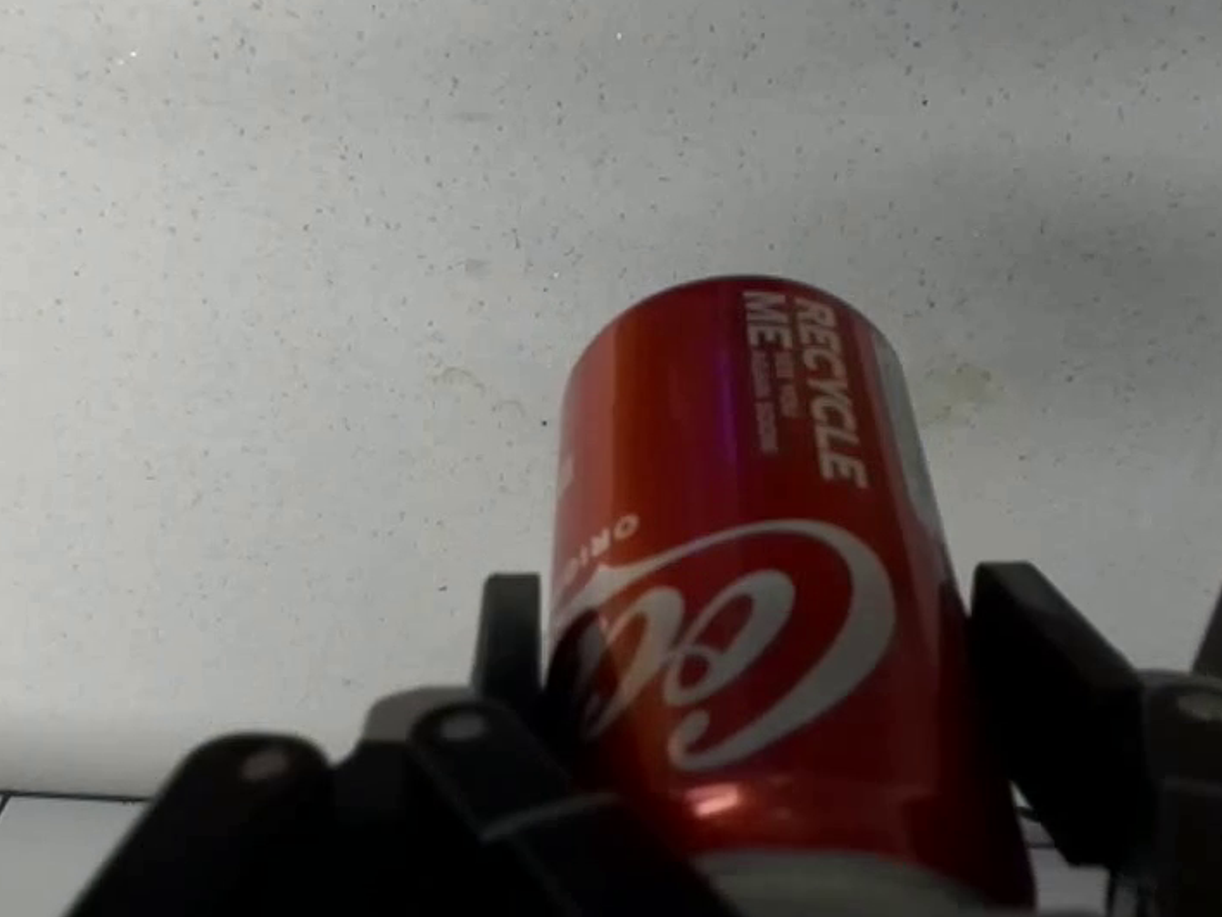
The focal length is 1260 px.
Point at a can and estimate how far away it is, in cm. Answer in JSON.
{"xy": [730, 429], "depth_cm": 16.3}
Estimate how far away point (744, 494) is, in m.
0.15
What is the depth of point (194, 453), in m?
0.67
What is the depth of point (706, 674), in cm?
13.7
